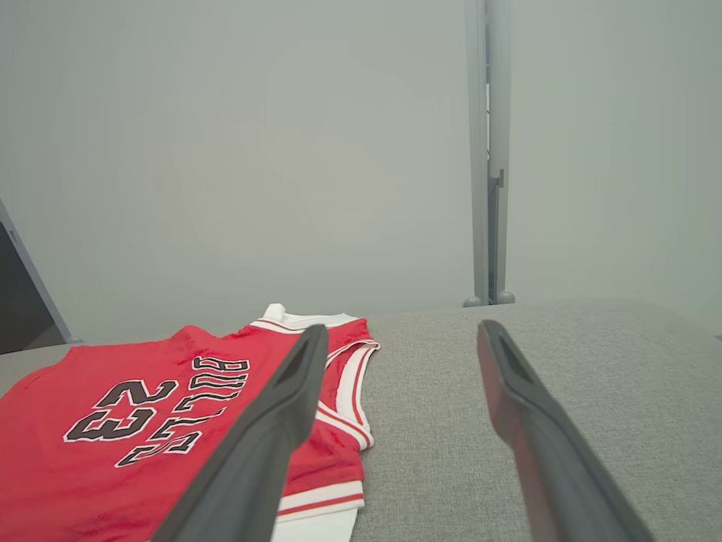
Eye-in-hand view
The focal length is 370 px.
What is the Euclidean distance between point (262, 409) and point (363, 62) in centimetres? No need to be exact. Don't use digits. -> sixty-eight centimetres
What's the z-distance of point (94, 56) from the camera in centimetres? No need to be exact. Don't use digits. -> sixty-four centimetres
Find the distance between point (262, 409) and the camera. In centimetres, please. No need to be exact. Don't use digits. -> eight centimetres
